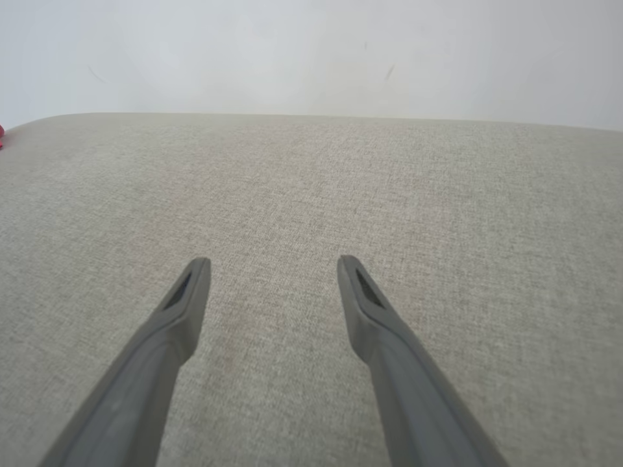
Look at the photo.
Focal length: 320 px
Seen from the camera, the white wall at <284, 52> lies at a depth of 479 millimeters.
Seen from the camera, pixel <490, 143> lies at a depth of 224 millimeters.
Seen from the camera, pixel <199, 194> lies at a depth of 195 millimeters.
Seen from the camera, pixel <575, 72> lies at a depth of 384 millimeters.
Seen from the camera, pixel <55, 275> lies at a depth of 148 millimeters.
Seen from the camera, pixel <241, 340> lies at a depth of 114 millimeters.
